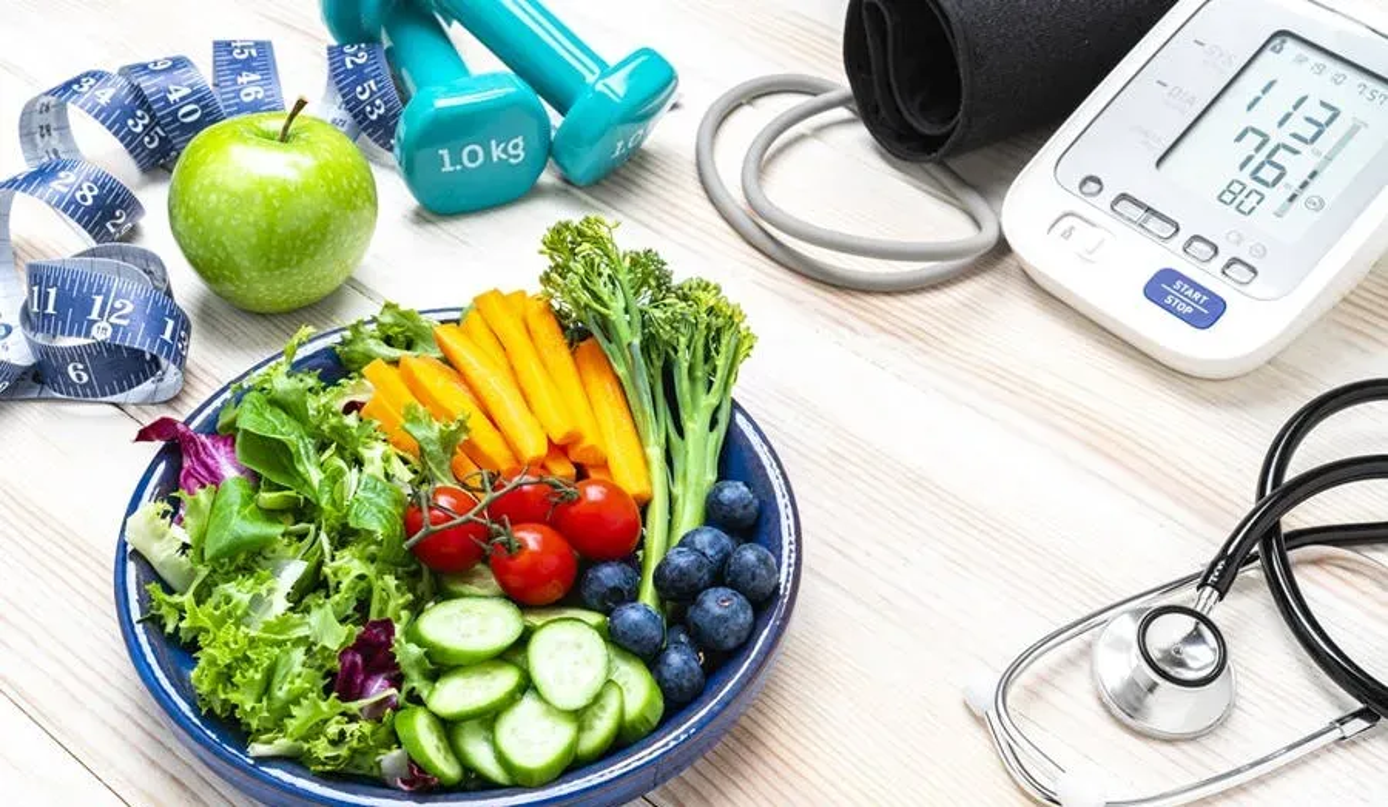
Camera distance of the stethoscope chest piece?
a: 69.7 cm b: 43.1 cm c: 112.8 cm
a
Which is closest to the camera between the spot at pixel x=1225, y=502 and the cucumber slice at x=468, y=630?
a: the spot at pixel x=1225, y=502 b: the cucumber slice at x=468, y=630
b
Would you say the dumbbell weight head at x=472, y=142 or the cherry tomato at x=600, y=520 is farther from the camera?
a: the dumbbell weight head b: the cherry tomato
a
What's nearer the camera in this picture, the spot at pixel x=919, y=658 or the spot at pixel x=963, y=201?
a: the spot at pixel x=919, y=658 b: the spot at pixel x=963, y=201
a
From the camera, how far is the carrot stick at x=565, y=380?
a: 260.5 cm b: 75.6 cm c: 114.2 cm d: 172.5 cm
b
